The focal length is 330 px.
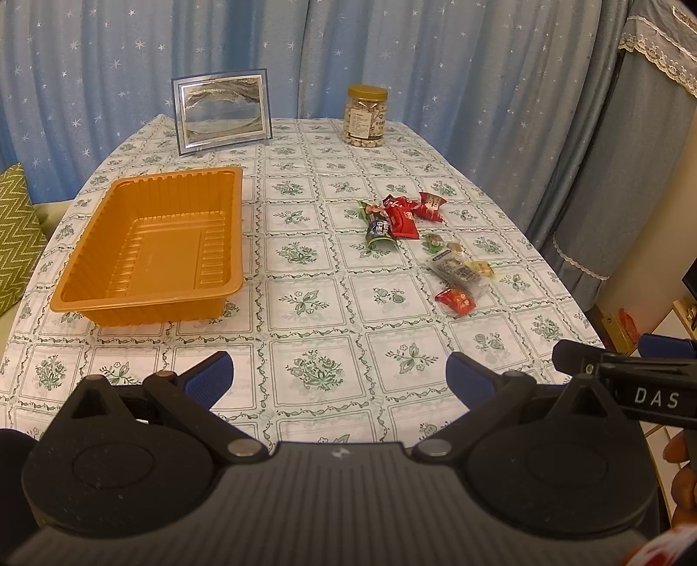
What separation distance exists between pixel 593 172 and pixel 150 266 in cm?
151.6

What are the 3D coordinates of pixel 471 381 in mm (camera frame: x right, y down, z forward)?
(48, 39, 108)

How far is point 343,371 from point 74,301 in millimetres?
302

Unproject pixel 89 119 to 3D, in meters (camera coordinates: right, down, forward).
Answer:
(-0.795, -0.496, 0.711)

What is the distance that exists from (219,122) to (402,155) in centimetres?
42.6

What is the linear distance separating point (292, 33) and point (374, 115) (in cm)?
35.8

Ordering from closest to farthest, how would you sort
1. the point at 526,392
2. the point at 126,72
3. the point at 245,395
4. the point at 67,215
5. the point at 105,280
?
the point at 526,392, the point at 245,395, the point at 105,280, the point at 67,215, the point at 126,72

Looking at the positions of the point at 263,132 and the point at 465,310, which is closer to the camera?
the point at 465,310

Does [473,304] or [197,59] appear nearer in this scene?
[473,304]

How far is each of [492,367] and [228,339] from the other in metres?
0.28

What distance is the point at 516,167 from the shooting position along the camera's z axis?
4.091 feet

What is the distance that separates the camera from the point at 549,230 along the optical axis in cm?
132.9

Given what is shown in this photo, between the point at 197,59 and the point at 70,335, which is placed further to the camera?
the point at 197,59

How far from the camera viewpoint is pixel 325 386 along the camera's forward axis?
0.29 m

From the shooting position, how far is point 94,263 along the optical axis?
317 mm

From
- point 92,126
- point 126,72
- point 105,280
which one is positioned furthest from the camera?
point 92,126

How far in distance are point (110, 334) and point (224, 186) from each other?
0.28 m

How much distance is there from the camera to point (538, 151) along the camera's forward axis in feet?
3.80

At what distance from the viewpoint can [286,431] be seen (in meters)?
0.26

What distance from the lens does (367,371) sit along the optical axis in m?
0.31

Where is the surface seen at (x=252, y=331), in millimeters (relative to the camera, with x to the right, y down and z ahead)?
(-92, 58, 330)

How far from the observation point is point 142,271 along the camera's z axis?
370 mm

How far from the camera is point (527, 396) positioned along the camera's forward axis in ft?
0.25
